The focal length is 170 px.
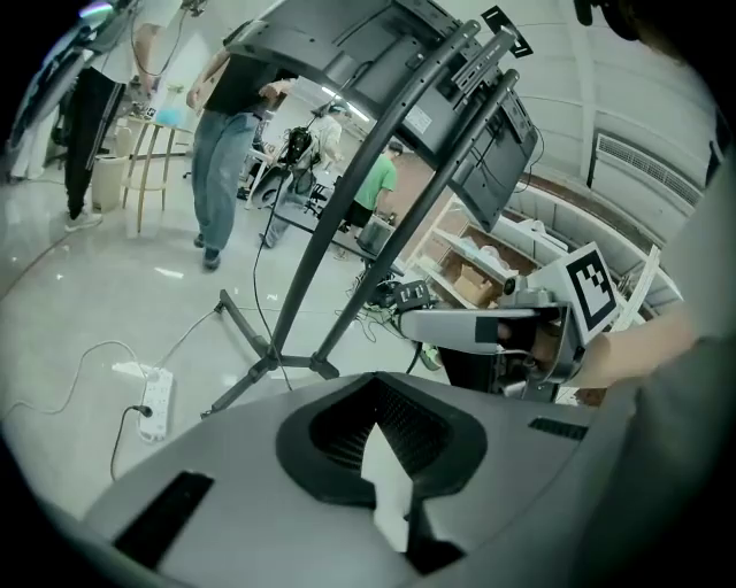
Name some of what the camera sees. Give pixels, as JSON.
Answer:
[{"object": "dark screen", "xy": [346, 59]}]

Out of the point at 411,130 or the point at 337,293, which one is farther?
the point at 337,293

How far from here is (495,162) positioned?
1.710 ft

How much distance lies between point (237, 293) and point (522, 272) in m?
2.669

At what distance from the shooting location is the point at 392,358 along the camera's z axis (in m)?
1.231

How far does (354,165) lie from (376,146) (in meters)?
0.069

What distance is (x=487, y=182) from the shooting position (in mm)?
544

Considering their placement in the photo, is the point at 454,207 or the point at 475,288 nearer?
the point at 475,288

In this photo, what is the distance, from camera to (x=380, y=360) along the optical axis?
1142mm

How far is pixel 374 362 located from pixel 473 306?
1.050m

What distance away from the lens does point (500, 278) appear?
166.7 centimetres

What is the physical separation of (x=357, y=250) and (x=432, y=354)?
1.182 meters

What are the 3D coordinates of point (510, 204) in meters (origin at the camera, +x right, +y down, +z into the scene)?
(1.741, -1.084, 1.735)

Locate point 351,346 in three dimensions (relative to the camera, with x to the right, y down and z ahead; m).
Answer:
(-0.140, 0.369, 1.102)

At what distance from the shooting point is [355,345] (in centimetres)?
113.7

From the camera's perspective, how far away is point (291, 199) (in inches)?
59.12

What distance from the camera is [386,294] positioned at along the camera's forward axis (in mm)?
1519

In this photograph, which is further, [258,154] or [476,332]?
[258,154]
